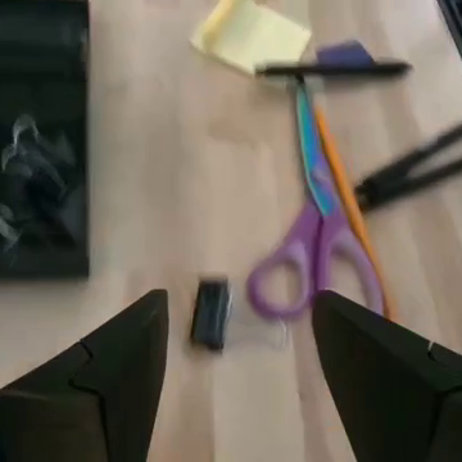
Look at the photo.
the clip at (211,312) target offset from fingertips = Left by 0.3 inches, then down by 2.1 inches, then forward by 3.5 inches
